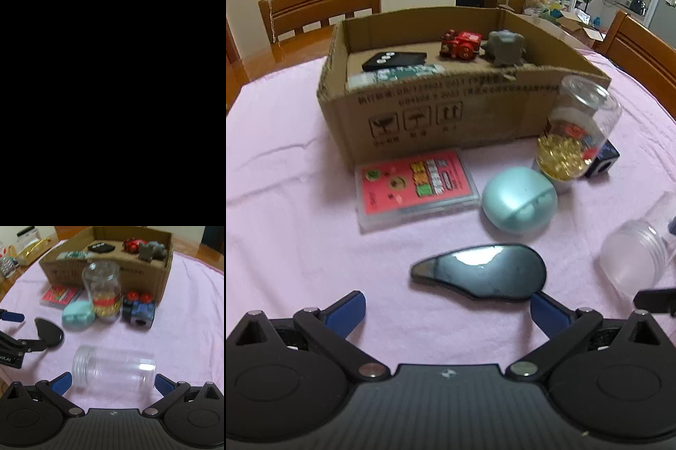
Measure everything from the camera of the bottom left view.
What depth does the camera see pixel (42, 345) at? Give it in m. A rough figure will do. 0.17 m
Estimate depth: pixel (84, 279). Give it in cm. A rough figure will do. 13 cm
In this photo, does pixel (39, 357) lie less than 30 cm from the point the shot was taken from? Yep
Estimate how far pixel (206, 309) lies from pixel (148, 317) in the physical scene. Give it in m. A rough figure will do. 0.14 m
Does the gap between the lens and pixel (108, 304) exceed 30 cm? Nope
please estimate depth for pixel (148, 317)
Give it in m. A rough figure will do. 0.17 m
